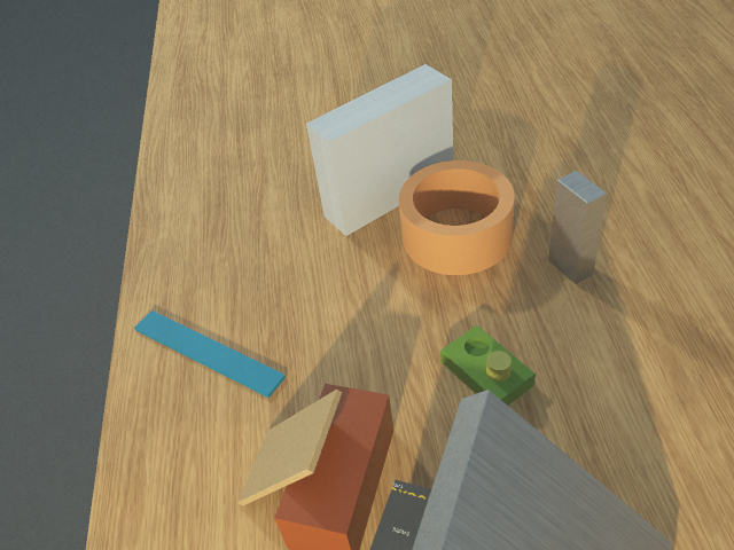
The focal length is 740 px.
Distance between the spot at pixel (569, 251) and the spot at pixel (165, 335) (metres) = 0.347
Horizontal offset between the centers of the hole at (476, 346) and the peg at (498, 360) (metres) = 0.029
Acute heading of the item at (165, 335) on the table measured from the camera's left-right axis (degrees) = 32
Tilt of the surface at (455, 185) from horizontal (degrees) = 90
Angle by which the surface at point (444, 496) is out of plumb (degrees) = 45
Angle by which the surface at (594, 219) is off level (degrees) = 90
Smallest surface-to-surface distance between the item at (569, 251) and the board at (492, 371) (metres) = 0.099
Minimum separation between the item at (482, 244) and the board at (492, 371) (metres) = 0.070
